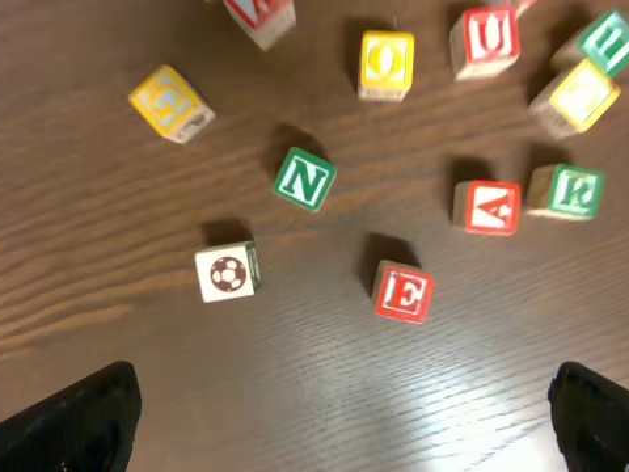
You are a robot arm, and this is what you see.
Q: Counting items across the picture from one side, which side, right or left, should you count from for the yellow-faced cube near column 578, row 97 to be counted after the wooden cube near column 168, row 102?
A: Left.
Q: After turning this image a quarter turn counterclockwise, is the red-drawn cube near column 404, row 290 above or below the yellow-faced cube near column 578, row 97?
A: Below.
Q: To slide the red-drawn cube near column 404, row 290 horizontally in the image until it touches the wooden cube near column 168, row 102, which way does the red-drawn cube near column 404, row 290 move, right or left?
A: Left.
